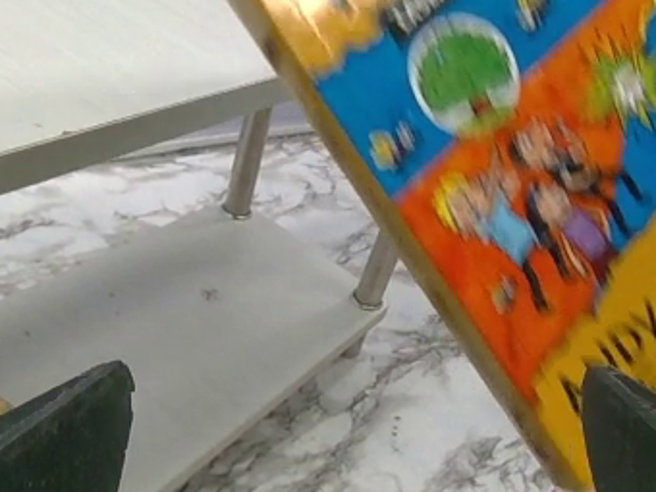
I need to know whether the paperback located at column 548, row 31 is less than 5.6 centimetres from the hand's fingertips. (yes/no)
no
